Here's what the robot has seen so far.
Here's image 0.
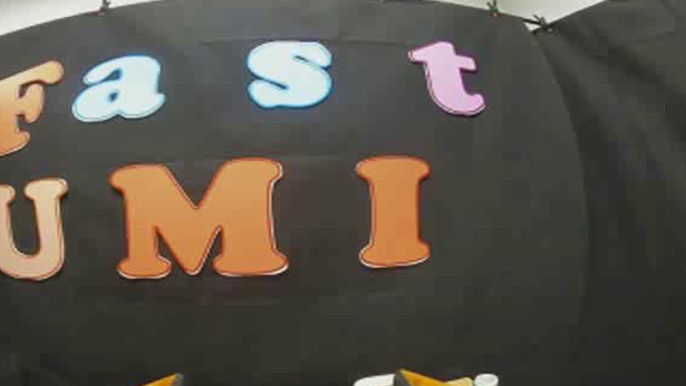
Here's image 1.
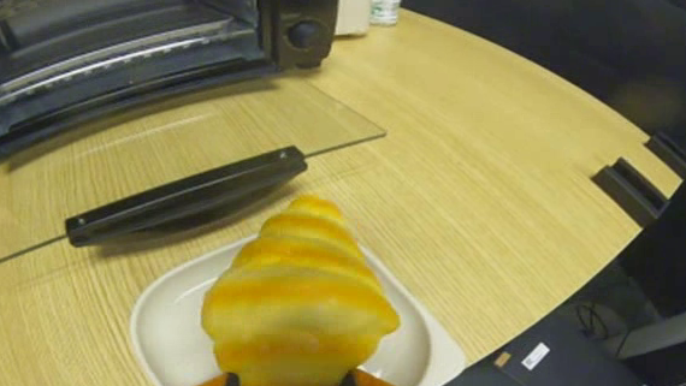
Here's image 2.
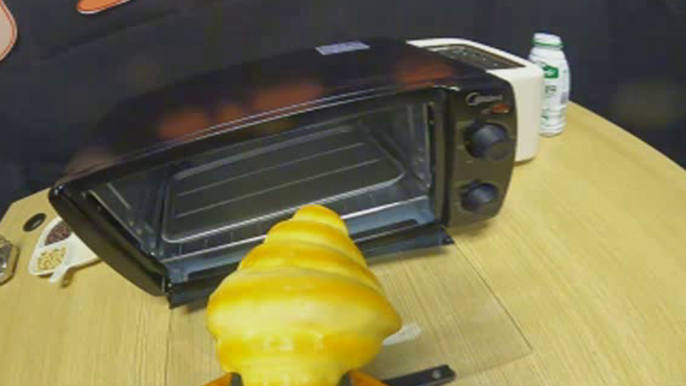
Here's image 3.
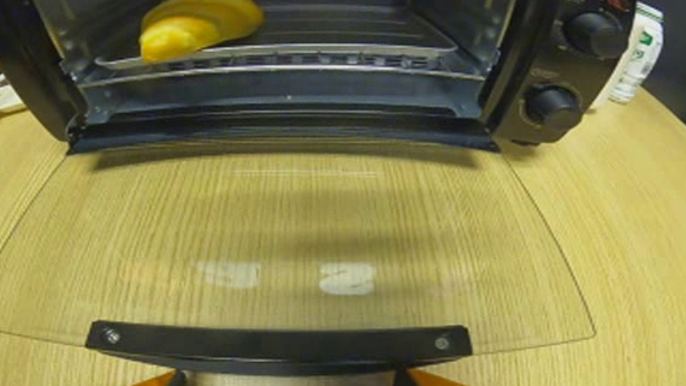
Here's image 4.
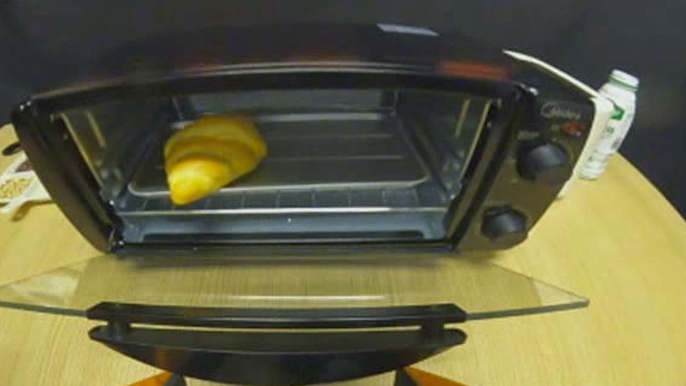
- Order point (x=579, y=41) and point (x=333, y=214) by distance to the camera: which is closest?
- point (x=333, y=214)
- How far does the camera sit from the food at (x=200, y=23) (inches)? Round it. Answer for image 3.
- 9 inches
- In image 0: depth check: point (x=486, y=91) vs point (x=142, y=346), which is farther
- point (x=486, y=91)
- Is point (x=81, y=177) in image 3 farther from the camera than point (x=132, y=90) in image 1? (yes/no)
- no
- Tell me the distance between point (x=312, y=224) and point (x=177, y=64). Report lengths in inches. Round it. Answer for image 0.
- 20 inches
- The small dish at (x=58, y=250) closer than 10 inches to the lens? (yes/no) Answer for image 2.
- no
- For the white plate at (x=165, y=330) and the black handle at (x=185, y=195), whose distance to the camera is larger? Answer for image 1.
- the black handle
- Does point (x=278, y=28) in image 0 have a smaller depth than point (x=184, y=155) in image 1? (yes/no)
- no
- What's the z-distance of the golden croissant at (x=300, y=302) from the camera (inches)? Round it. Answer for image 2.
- 5 inches
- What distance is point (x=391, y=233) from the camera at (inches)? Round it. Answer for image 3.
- 9 inches
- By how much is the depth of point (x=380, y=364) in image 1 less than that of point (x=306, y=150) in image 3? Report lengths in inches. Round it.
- 3 inches
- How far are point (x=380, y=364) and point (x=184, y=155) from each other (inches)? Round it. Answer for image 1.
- 8 inches
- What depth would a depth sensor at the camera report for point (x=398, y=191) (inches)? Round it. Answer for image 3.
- 10 inches
